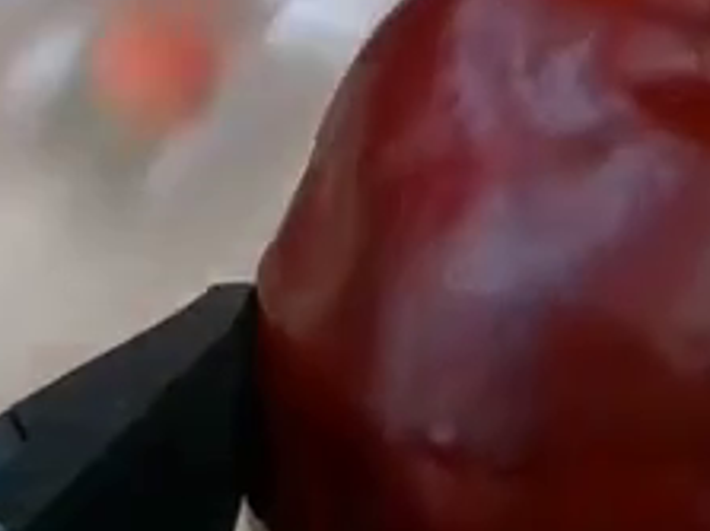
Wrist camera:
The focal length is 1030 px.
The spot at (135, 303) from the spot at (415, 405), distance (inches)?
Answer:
Looks like 7.7 inches.
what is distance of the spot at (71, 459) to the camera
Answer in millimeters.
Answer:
The spot at (71, 459) sits about 72 millimeters away.
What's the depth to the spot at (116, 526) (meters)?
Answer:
Depth: 0.076 meters.
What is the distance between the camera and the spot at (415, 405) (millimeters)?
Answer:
84 millimeters or so.
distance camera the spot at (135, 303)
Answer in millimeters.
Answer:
269 millimeters from the camera.
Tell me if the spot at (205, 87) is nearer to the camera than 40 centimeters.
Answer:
Yep
